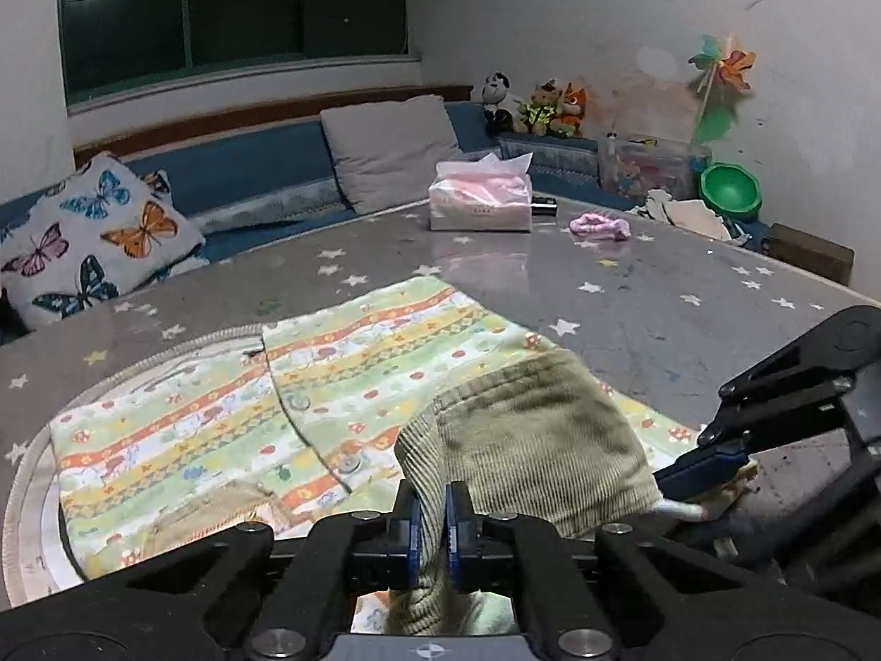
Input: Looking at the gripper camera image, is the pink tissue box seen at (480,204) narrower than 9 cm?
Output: No.
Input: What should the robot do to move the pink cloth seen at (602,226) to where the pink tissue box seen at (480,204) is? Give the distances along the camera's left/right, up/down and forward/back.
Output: 14.2 cm to the left; 2.3 cm up; 1.1 cm forward.
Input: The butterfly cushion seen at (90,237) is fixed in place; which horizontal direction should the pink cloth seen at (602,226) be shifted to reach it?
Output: Left.
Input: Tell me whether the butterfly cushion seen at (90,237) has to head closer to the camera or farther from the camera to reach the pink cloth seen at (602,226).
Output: Closer.
